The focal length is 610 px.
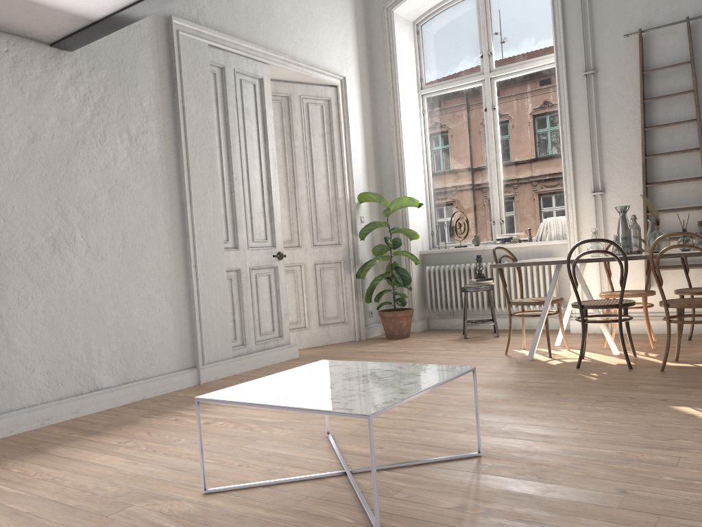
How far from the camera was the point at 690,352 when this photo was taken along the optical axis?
15.2 feet

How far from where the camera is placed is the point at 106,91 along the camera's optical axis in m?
4.34

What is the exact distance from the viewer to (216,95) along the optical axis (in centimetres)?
525

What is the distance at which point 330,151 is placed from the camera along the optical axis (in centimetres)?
665

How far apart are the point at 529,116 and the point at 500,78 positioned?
0.57 metres

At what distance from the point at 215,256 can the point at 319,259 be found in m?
1.63

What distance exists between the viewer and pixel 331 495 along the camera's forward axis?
2.35 meters

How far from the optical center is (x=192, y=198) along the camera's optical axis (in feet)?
16.1

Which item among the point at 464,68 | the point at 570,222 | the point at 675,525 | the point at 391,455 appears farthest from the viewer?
the point at 464,68

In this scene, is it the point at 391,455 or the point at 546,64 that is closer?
the point at 391,455

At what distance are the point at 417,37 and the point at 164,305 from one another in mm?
4739

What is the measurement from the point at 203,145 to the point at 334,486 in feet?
11.3

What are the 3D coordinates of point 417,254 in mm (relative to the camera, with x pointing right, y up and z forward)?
(784, 172, 7205)

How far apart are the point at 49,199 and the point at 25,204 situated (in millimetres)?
162

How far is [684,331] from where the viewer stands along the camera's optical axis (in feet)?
18.1

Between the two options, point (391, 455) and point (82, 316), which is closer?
point (391, 455)

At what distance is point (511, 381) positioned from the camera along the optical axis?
409 centimetres

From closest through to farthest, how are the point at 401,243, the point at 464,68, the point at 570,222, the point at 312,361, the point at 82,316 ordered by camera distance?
the point at 82,316, the point at 312,361, the point at 570,222, the point at 401,243, the point at 464,68

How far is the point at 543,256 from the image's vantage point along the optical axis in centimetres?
649

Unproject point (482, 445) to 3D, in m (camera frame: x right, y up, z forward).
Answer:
(0.61, -0.81, 2.80)

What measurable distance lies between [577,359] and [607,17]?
3308 millimetres

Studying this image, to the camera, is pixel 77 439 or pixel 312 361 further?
pixel 312 361

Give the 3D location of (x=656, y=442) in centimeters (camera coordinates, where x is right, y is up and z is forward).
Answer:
(134, -76, 267)
